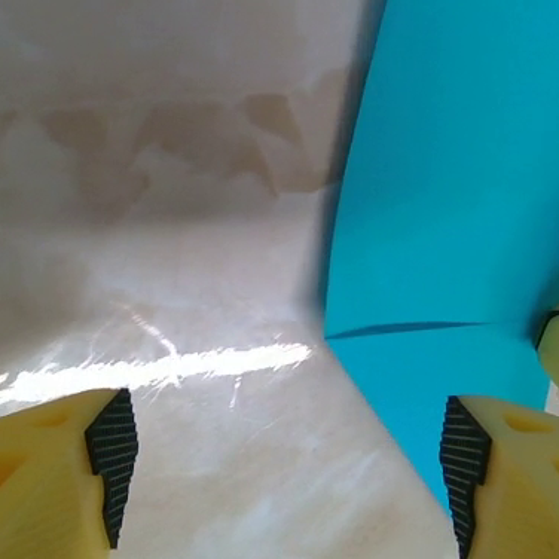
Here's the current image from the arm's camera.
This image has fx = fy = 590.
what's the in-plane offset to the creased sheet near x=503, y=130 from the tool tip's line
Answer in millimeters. 53 mm right and 26 mm up
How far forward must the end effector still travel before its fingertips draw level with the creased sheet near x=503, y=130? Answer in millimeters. Roughly 69 mm
